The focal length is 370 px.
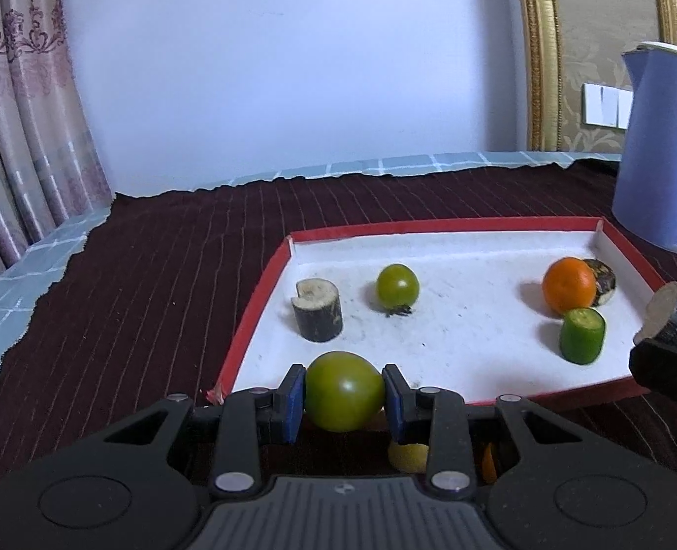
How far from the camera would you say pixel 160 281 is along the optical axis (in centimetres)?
37.3

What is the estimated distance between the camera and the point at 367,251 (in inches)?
13.27

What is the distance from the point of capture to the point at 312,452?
0.19 meters

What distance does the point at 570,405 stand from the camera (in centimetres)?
17.1

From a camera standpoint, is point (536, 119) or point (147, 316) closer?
point (147, 316)

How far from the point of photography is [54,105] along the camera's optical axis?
0.79 m

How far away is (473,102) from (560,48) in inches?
9.95

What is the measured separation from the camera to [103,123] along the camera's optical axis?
89.7 centimetres

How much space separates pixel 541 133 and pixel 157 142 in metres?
0.98

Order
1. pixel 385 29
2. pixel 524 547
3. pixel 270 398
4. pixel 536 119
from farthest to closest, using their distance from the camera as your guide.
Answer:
1. pixel 385 29
2. pixel 536 119
3. pixel 270 398
4. pixel 524 547

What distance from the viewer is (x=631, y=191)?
1.050 ft

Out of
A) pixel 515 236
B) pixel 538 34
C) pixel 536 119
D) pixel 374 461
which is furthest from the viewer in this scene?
pixel 536 119

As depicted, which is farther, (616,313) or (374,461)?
(616,313)

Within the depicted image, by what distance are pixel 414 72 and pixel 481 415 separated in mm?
822

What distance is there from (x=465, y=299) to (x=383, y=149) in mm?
659

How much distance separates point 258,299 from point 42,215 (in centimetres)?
91.0

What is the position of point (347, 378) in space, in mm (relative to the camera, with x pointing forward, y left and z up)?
(128, -3, -37)

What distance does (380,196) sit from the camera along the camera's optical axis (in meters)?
0.47

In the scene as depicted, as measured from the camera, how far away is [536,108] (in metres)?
0.62

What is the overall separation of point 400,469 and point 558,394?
3.58 inches

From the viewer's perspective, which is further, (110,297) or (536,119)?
(536,119)

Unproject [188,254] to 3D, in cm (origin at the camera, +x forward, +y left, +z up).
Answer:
(41.4, 17.8, 2.5)

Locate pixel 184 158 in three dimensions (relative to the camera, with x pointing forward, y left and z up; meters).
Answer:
(0.940, 0.434, 0.329)
